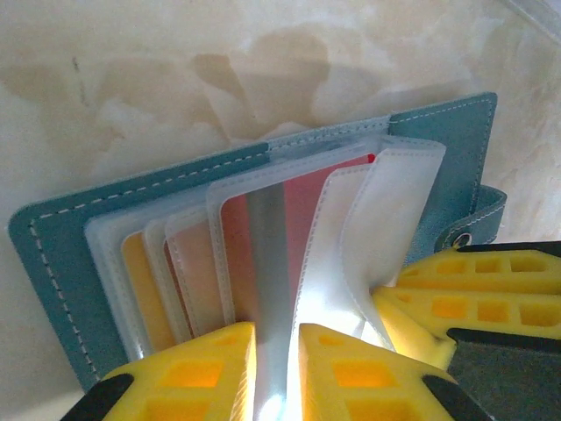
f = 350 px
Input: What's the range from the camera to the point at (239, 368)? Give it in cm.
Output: ~6.6 centimeters.
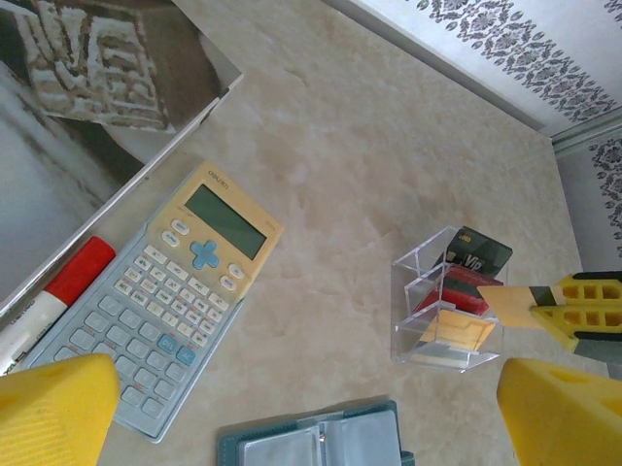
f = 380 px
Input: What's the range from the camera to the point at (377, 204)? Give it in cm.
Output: ~38.4 centimeters.
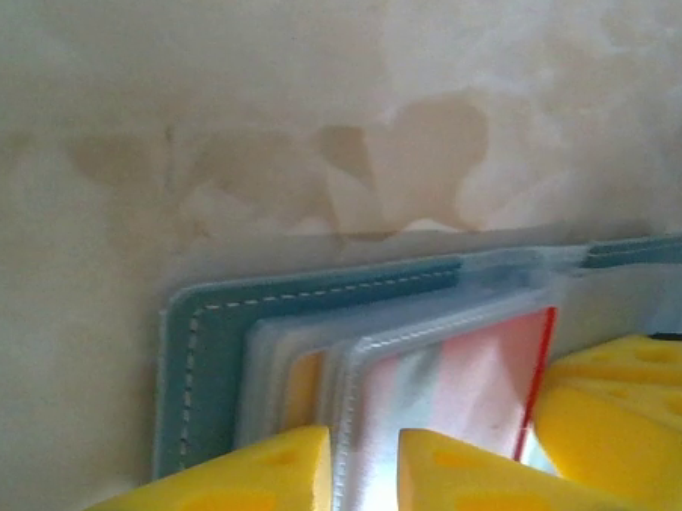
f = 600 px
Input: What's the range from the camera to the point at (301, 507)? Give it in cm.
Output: ~6.7 centimeters.
